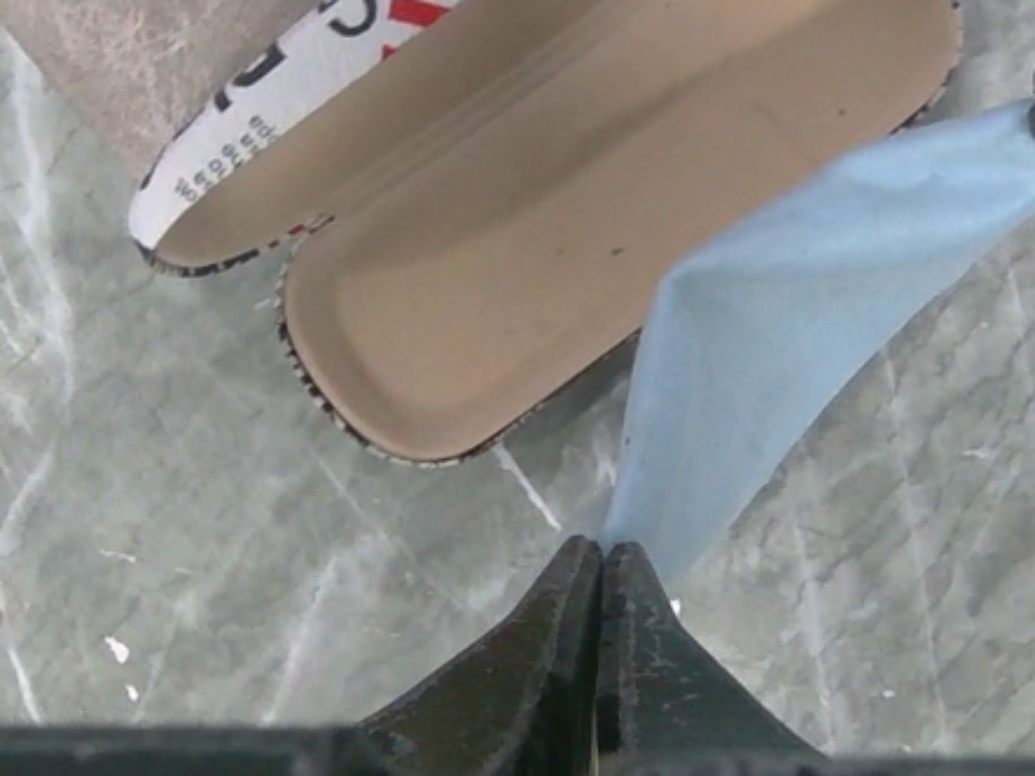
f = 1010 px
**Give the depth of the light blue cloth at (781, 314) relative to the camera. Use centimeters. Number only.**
17.4

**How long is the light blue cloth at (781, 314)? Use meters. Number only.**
0.085

